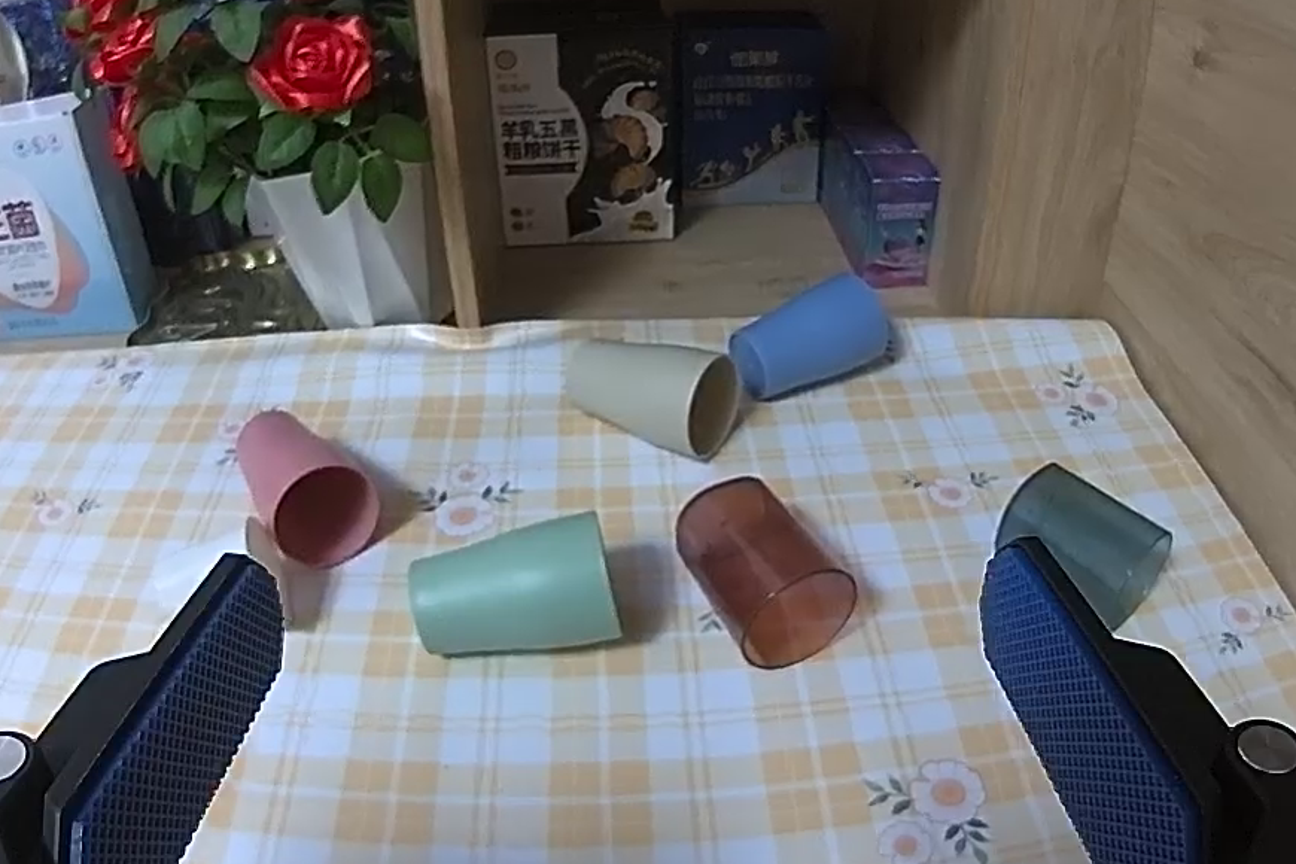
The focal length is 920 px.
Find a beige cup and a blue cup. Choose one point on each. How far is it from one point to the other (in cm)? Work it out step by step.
Beige cup: at (657, 395), depth ≈ 59.7 cm
Blue cup: at (811, 334), depth ≈ 65.7 cm
Difference in the image plane ≈ 11.9 cm
Depth difference = 65.7 - 59.7 = 6.0 cm
Total distance = √(difference in the image plane² + depth difference²) = √(11.9² + 6.0²) = 13.3 cm
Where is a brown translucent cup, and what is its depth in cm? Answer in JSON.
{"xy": [766, 572], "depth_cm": 45.0}
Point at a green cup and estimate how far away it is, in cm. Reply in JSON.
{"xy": [513, 584], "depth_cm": 45.6}
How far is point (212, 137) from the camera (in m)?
0.596
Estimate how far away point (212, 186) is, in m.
0.659
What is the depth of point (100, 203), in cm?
76.3
